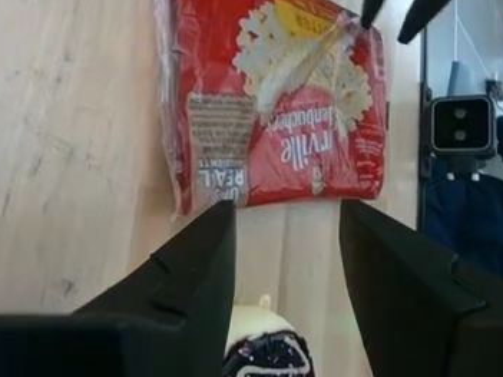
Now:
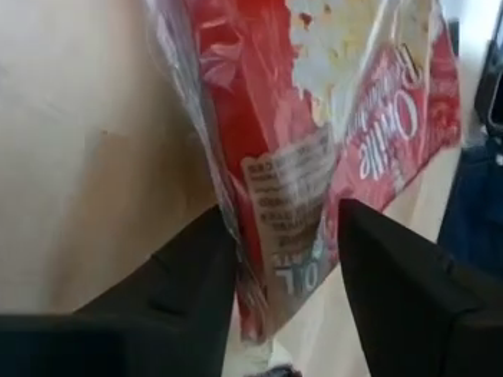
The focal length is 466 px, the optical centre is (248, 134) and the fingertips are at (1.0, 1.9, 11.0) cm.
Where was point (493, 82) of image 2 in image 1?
[430, 114]
